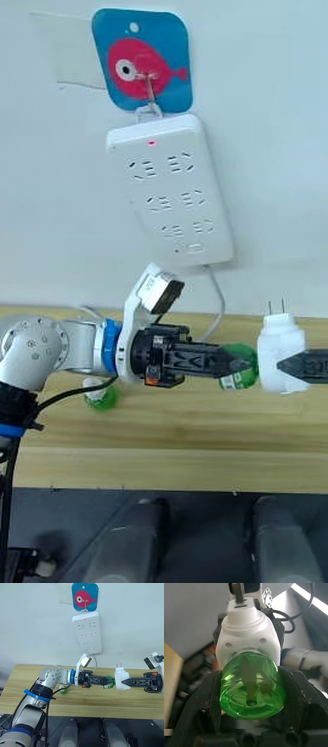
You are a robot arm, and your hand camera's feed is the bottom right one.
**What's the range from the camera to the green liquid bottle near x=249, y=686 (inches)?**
3.2 inches or so.

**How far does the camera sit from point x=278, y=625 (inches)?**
It's roughly 6.1 inches from the lens.

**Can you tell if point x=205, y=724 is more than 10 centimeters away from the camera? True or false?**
False.

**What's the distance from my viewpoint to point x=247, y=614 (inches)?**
I'd say 3.8 inches.

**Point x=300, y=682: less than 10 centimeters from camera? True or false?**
True.

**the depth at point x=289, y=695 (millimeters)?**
Point x=289, y=695 sits about 80 millimeters away.

